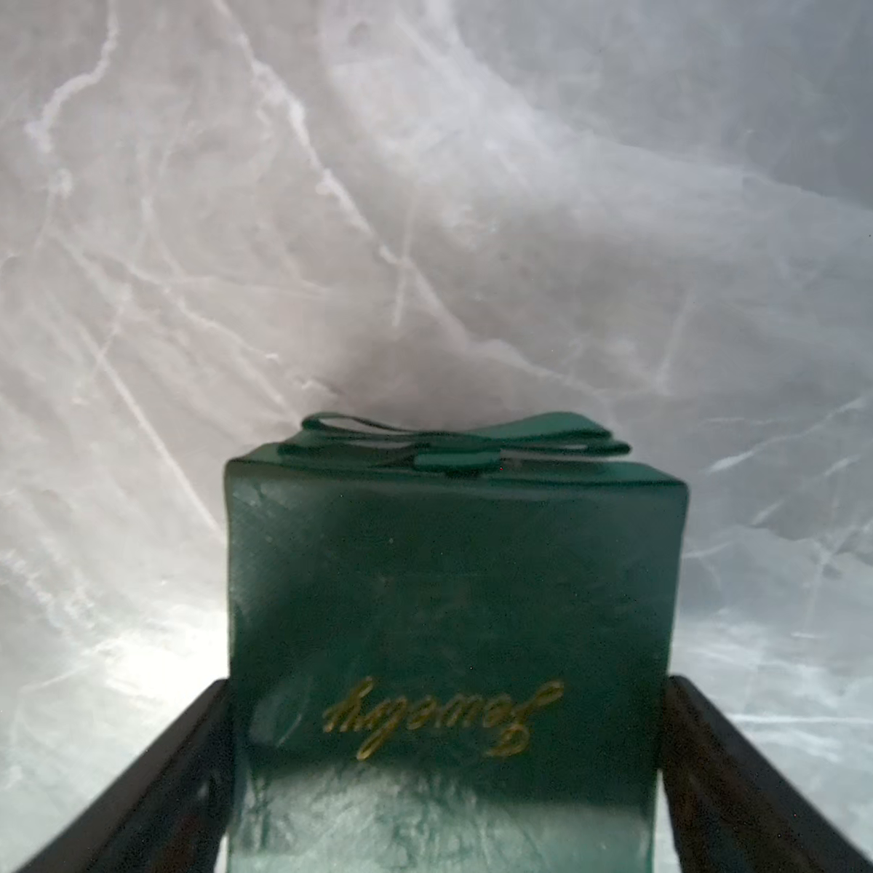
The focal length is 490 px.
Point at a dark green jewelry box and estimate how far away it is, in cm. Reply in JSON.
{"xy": [452, 583], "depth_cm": 8.8}
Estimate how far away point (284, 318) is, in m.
0.121
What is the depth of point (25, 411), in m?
0.123
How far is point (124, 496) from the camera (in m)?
0.124
